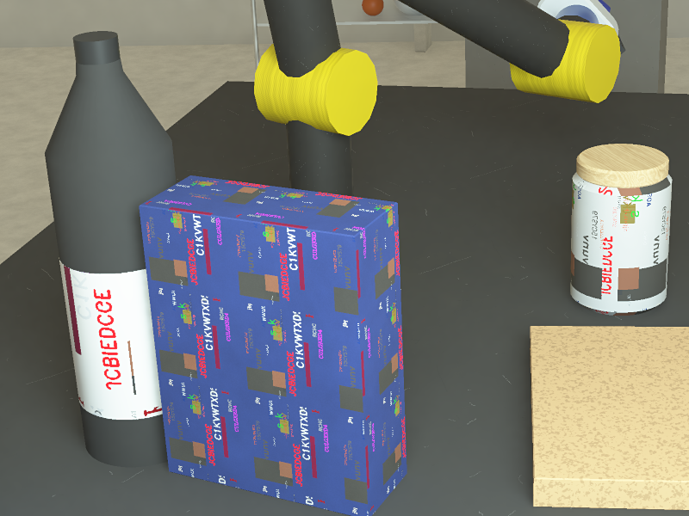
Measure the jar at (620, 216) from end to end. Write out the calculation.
True size ~ 15.0 cm
Opposite edges: (619, 315), (622, 144)
Apparent size = sqrt((622 - 619)**2 + (315 - 144)**2) = 171 px
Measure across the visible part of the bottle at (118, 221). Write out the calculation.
True size ~ 31.5 cm
Opposite edges: (92, 32), (152, 464)
Apparent size = sqrt((152 - 92)**2 + (464 - 32)**2) = 436 px
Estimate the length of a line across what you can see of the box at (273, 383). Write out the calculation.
True size ~ 21.7 cm
Opposite edges: (267, 186), (278, 497)
Apparent size = sqrt((278 - 267)**2 + (497 - 186)**2) = 311 px
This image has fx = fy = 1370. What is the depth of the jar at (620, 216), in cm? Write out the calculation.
Distance = focal length * true size / apparent size = 1370 * 15.0 / 171 = 120.2 cm
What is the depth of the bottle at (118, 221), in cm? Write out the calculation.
Distance = focal length * true size / apparent size = 1370 * 31.5 / 436 = 99.0 cm
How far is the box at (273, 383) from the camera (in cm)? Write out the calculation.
Distance = focal length * true size / apparent size = 1370 * 21.7 / 311 = 95.6 cm
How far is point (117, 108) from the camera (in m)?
0.917
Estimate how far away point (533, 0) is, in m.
2.248
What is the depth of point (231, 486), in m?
0.969
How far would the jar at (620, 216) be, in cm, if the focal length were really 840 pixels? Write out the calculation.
Distance = focal length * true size / apparent size = 840 * 15.0 / 171 = 73.7 cm
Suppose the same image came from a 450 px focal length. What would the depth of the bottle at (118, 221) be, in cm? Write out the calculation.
Distance = focal length * true size / apparent size = 450 * 31.5 / 436 = 32.5 cm
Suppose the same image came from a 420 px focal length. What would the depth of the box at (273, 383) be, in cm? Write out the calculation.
Distance = focal length * true size / apparent size = 420 * 21.7 / 311 = 29.3 cm
